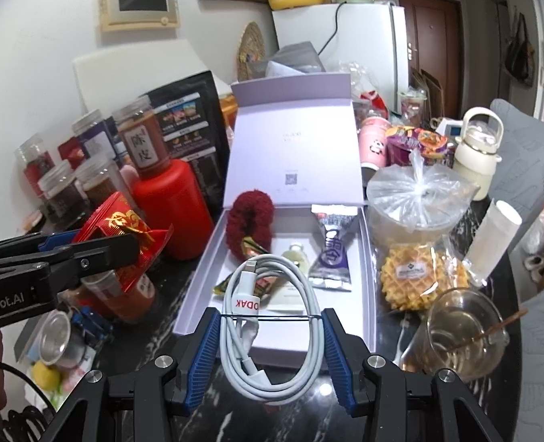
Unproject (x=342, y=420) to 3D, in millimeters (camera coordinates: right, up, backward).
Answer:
(75, -205, -189)

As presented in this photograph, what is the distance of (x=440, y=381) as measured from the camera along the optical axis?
54mm

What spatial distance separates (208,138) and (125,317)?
321mm

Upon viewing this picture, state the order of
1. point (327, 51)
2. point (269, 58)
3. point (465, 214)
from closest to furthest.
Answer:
1. point (465, 214)
2. point (269, 58)
3. point (327, 51)

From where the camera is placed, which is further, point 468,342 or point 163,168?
point 163,168

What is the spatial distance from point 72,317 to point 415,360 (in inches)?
18.08

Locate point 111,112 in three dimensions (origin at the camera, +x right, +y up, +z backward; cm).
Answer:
(-31.6, 22.6, -38.5)

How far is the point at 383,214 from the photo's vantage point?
0.295 meters

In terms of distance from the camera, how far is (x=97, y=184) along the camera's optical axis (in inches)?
10.20

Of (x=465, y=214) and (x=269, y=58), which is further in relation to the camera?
(x=269, y=58)

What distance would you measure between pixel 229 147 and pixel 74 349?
1.426 ft

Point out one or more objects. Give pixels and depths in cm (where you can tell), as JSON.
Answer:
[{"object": "maroon scrunchie", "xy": [249, 218], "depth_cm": 35.5}, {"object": "coiled white cable", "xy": [271, 327]}, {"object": "open lilac box", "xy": [354, 268], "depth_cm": 33.3}]

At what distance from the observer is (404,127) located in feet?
1.503

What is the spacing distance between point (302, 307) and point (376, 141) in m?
0.372

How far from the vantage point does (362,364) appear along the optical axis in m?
0.070

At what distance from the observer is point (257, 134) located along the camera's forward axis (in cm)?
42.9

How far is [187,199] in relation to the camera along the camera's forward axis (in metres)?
0.353

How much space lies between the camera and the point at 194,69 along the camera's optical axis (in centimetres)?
53.9
